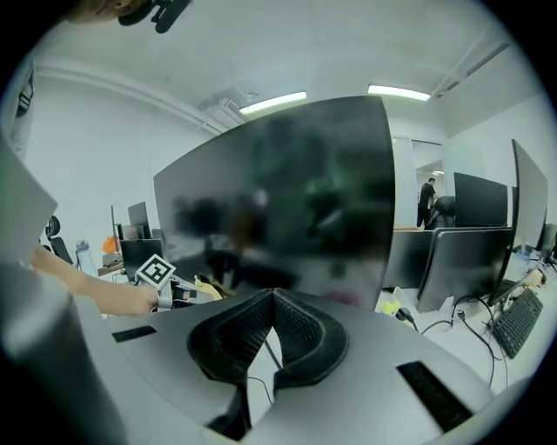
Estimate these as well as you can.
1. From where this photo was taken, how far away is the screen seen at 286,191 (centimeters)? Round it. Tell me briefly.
From the lens, the screen seen at 286,191 is about 19 cm away.
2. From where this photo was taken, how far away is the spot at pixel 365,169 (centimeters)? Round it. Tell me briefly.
From the lens, the spot at pixel 365,169 is about 14 cm away.
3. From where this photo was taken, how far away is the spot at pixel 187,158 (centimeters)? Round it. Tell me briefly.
From the lens, the spot at pixel 187,158 is about 25 cm away.
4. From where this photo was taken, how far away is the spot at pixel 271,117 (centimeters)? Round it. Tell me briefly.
From the lens, the spot at pixel 271,117 is about 16 cm away.
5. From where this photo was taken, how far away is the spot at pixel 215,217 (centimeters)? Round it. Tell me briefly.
From the lens, the spot at pixel 215,217 is about 25 cm away.
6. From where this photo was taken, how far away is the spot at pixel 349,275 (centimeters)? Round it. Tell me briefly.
From the lens, the spot at pixel 349,275 is about 18 cm away.
